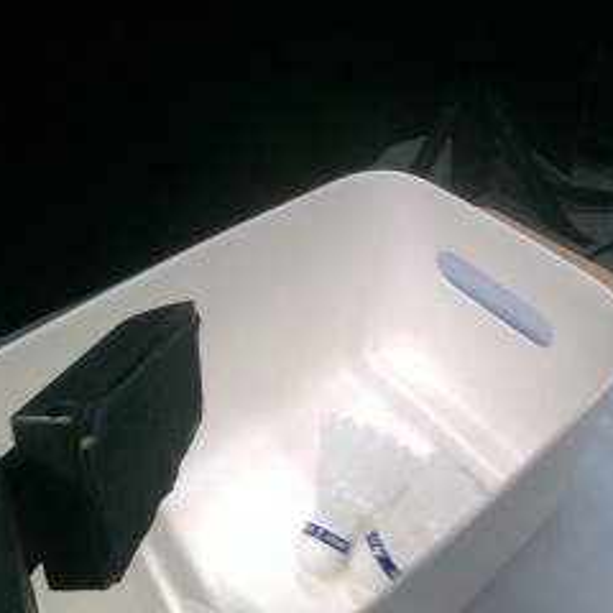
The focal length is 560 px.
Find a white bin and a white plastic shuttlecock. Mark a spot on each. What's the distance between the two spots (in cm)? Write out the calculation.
White bin: at (346, 328), depth ≈ 38.7 cm
White plastic shuttlecock: at (369, 466), depth ≈ 34.5 cm
Offset in the image plane ≈ 8.5 cm
Depth offset = 38.7 − 34.5 = 4.2 cm
Straight-line distance = √(offset in the image plane² + depth offset²) = √(8.5² + 4.2²) = 9.5 cm
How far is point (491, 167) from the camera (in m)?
1.58
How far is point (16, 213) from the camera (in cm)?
108.9
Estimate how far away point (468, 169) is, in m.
1.55
